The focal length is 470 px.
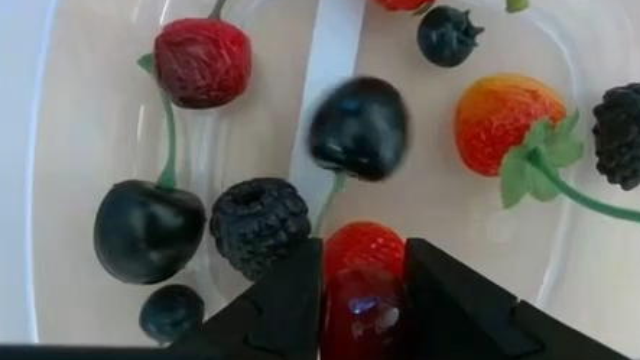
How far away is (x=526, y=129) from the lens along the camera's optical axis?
4.46 inches

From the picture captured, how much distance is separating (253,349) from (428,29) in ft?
0.29

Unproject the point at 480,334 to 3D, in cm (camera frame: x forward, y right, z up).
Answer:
(6.4, 2.2, -2.1)

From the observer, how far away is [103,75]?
12.3 centimetres

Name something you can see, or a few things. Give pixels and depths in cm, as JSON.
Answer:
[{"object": "glossy dark red cherry", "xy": [363, 327], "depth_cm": 8.1}]

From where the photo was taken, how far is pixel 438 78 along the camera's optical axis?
125mm

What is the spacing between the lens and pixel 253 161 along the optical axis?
0.418 ft

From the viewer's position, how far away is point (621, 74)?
13.3cm

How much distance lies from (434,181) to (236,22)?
6.8cm

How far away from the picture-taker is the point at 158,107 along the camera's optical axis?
12.5 cm

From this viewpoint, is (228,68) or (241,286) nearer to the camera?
(228,68)

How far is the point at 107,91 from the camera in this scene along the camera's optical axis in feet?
0.41

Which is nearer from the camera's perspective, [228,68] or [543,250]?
[228,68]

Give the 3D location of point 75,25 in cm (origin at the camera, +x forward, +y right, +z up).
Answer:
(12.2, -6.4, 4.1)

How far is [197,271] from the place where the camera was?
129 millimetres

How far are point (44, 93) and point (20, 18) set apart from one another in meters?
0.02

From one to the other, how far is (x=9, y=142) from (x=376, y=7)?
10.3cm
